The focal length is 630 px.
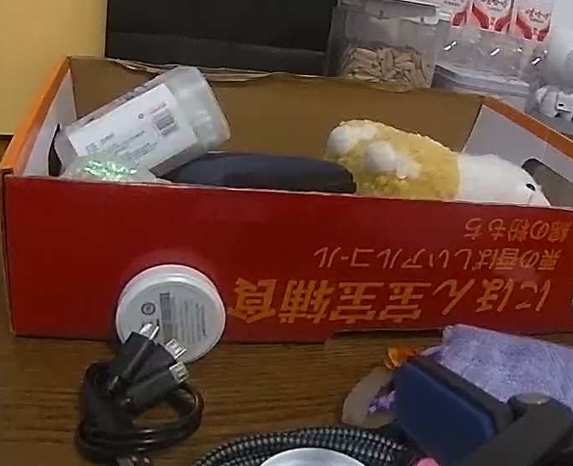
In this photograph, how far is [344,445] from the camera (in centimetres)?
19.0

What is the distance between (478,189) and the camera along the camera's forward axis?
1.061 ft

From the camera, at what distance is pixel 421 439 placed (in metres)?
0.128

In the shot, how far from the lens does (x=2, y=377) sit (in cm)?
21.2

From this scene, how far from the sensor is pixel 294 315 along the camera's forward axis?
0.254 meters

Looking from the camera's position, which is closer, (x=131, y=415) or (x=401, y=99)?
(x=131, y=415)

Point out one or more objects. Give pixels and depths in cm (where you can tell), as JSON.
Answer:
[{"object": "clear container", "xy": [150, 123]}, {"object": "coiled black cable", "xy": [137, 403]}, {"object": "white round jar", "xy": [171, 310], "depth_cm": 22.5}, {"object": "braided cable", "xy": [285, 445]}, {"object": "dark case", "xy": [260, 174]}, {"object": "plush toy", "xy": [420, 165], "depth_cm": 31.2}]

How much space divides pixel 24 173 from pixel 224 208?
7.9 centimetres

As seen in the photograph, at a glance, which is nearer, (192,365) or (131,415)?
(131,415)

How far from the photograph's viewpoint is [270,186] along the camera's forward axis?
284mm

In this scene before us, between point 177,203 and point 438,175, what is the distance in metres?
0.151

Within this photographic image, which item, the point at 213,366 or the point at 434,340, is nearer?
the point at 213,366

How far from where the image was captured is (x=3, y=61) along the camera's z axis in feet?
1.358

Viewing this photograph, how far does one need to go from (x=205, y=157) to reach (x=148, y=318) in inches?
4.26

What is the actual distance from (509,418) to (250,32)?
542 mm

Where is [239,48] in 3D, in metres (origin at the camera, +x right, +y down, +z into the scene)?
(-0.044, -0.179, 0.595)

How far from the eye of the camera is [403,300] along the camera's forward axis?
26.3 centimetres

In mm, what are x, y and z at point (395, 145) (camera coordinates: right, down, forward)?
(56, -44, 319)
